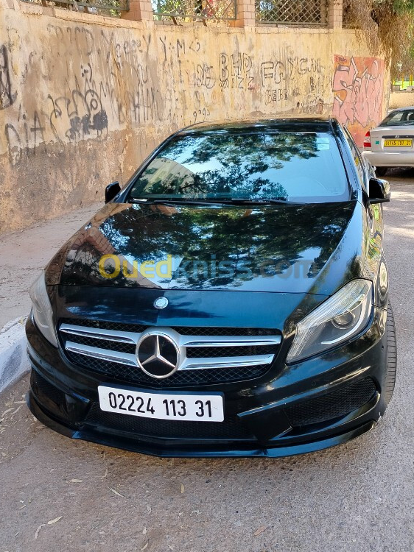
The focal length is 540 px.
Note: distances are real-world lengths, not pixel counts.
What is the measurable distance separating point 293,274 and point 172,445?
893 millimetres

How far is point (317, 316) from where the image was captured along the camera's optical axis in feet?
7.33

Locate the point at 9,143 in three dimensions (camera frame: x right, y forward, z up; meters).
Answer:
(-2.37, 6.53, 1.60)

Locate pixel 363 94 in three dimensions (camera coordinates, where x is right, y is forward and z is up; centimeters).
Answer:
(458, 1580, 531)

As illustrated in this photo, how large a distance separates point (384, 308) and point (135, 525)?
1480 mm

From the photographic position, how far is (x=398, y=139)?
9.83m

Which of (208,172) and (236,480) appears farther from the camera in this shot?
(208,172)

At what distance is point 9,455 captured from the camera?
2767mm

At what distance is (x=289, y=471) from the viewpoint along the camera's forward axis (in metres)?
2.52

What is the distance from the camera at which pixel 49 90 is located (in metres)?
7.10

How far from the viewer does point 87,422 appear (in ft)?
7.87

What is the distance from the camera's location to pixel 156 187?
3.65m

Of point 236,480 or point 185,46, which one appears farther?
point 185,46

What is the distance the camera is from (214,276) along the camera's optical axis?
7.97ft

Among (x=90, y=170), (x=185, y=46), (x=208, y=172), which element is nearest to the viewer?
(x=208, y=172)

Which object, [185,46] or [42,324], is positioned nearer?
[42,324]

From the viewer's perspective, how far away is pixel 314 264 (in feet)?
8.08

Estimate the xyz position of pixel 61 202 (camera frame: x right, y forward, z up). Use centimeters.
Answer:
(-202, 755, 103)

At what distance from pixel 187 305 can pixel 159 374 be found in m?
0.30

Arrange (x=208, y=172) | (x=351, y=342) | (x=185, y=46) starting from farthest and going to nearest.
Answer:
1. (x=185, y=46)
2. (x=208, y=172)
3. (x=351, y=342)

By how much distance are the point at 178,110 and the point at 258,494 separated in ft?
28.4

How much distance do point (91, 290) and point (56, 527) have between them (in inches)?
39.6

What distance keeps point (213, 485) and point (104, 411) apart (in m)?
0.61
